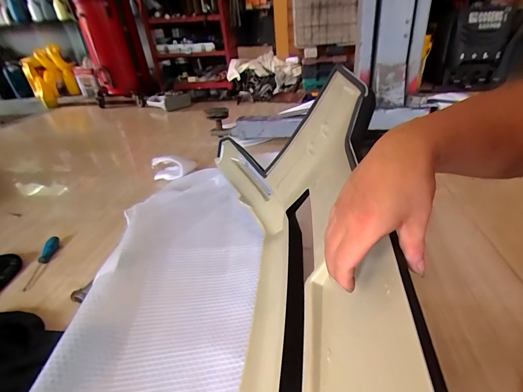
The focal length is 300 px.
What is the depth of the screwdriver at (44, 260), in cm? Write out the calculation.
Opposite edges: (60, 243), (22, 290)
Real size parallel to the image plane ~ 15.9 cm
Size in the image = sqrt((60 - 22)**2 + (290 - 243)**2) = 60 px
Depth = focal length * real size / size in the image = 300 * 15.9 / 60 = 79.5 cm
